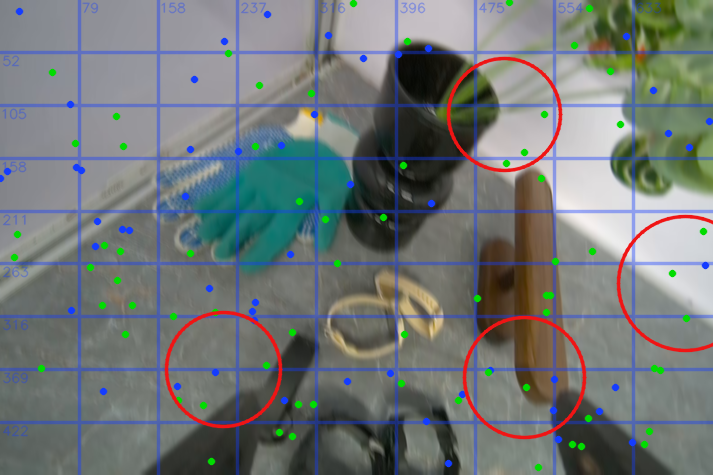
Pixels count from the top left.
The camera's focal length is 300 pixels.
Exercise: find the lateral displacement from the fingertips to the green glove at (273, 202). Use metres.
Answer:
Left 0.131 m.
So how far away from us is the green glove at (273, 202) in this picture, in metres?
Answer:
0.316 m.
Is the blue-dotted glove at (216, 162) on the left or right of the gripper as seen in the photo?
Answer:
Left.
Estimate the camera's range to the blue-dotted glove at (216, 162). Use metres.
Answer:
0.327 m.
